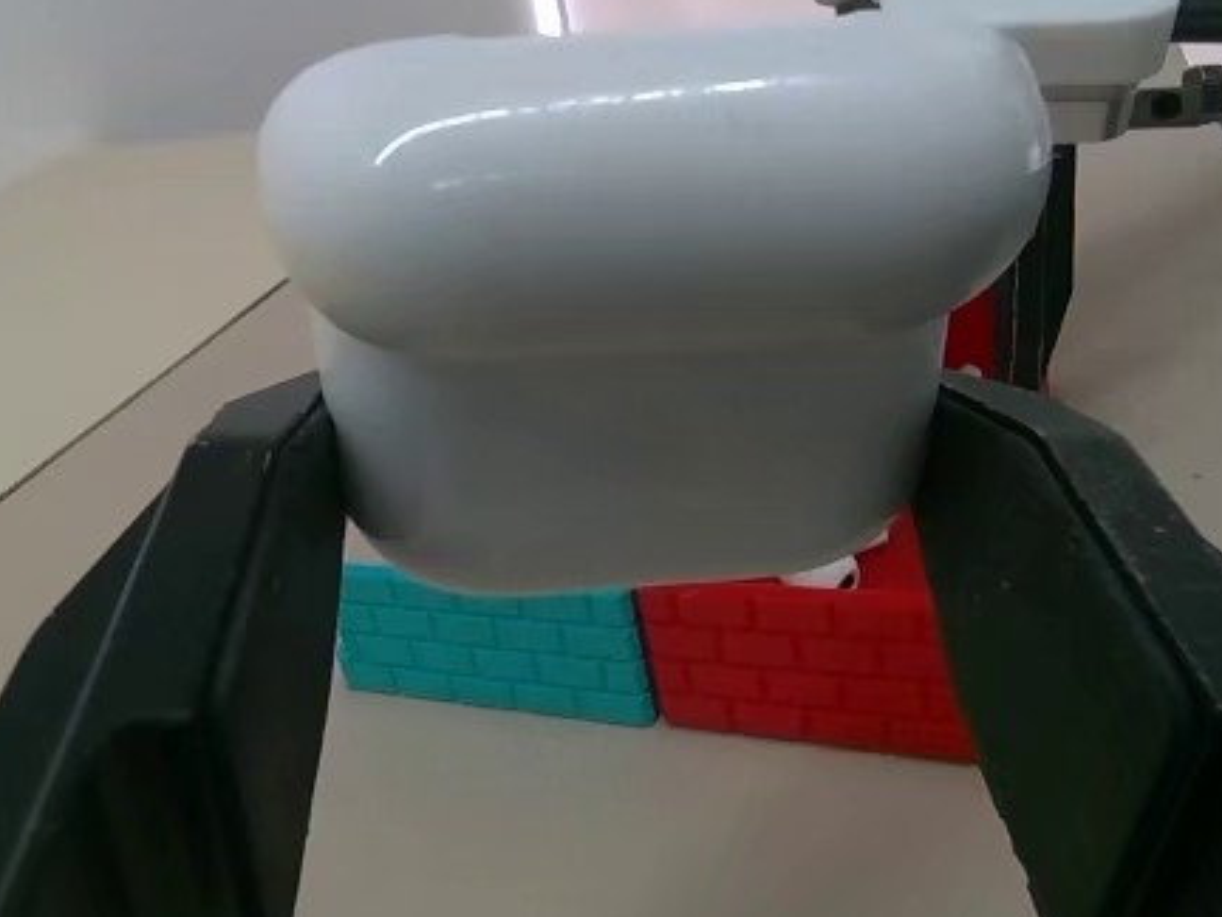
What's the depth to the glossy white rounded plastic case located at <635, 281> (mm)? That's 72 mm.
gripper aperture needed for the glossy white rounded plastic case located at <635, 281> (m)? Around 0.047 m, I'd say.
